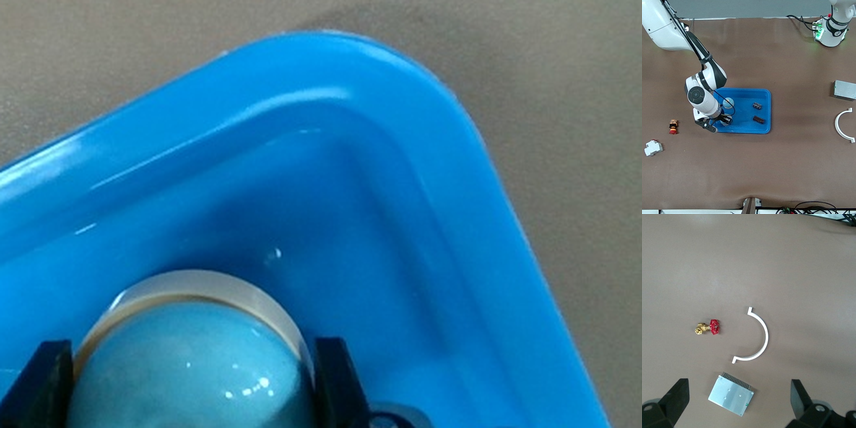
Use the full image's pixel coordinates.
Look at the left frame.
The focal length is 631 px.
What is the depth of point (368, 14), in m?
0.154
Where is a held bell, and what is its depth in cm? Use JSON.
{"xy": [183, 401], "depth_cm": 12.4}
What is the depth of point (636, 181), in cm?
15.2
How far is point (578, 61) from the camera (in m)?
0.149
